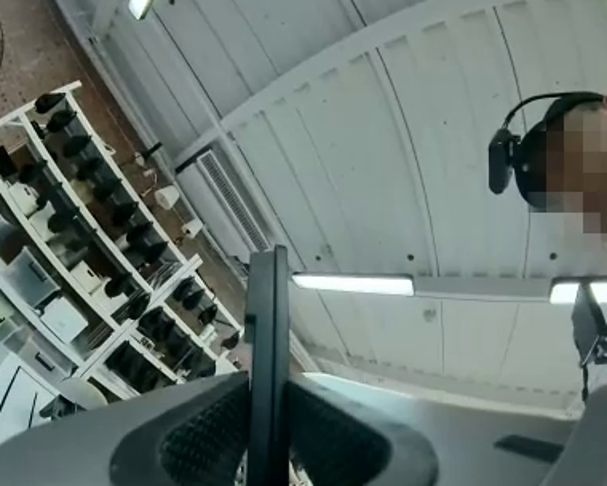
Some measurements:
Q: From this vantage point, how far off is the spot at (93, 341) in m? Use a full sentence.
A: From where the picture was taken, the spot at (93, 341) is about 1.92 m away.
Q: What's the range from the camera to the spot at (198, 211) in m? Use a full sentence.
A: The distance from the camera to the spot at (198, 211) is 3.13 m.
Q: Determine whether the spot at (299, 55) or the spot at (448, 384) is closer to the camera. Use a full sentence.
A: Of the spot at (299, 55) and the spot at (448, 384), nearest the camera position is the spot at (299, 55).
